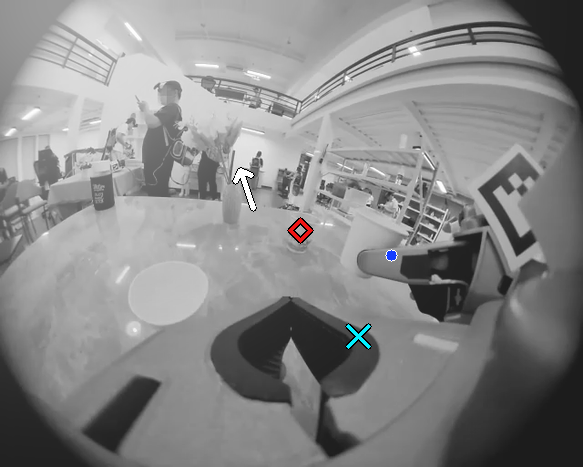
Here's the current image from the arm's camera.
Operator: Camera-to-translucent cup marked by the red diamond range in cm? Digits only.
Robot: 30.8
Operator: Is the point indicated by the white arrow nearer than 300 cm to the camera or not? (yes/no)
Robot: no
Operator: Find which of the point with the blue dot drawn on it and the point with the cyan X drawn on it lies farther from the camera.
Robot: point with the blue dot drawn on it
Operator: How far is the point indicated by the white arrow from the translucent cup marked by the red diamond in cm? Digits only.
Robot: 512.5
